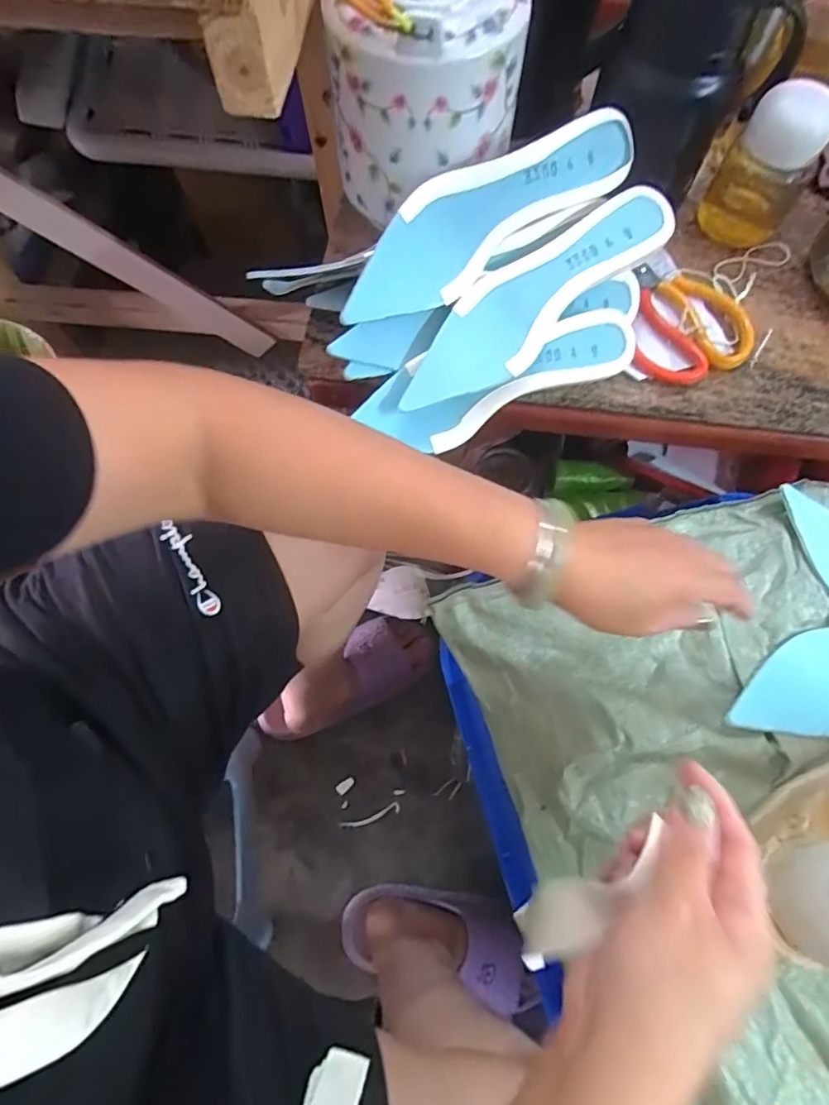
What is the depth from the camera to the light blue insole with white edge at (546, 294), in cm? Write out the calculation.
Edges: (401, 400), (673, 212)
Actual size parallel to the image plane ≈ 26.7 cm
Apparent size = √((673 − 401)² + (400 − 212)²) = 331 px
Focal length ≈ 540 px
Distance = focal length × actual size / apparent size = 540 × 26.7 / 331 = 43.6 cm
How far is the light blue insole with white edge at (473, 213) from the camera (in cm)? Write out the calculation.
Edges: (340, 316), (624, 118)
Actual size parallel to the image plane ≈ 26.2 cm
Apparent size = √((624 − 340)² + (316 − 118)²) = 346 px
Distance = focal length × actual size / apparent size = 540 × 26.2 / 346 = 40.9 cm
